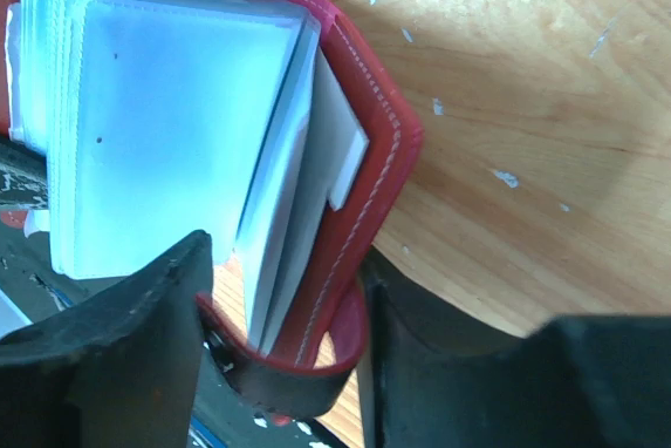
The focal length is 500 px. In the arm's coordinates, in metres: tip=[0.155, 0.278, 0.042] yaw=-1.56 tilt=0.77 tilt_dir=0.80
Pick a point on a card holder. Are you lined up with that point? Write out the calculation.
Card holder: pixel (276, 378)
Where the gripper would land if lowered vertically: (278, 243)
Gap right in the picture ≈ 0.030 m
Gap up in the picture ≈ -0.006 m
Picture right, in the arm's axes = (cos(yaw), sin(yaw)) = (cos(-1.56), sin(-1.56)) = (0.011, -1.000)
Picture up, in the arm's axes = (-sin(yaw), cos(yaw)) = (1.000, 0.011)
Move = gap right · picture right + gap up · picture up = 0.030 · (0.011, -1.000) + (-0.006) · (1.000, 0.011) = (-0.006, -0.030) m
Target = tip + move = (0.155, 0.278) + (-0.006, -0.030) = (0.149, 0.248) m
Distance to move = √((-0.006)² + (-0.030)²) = 0.031 m
Lined up (within 0.02 m)? 0.031 ≥ 0.02, so no
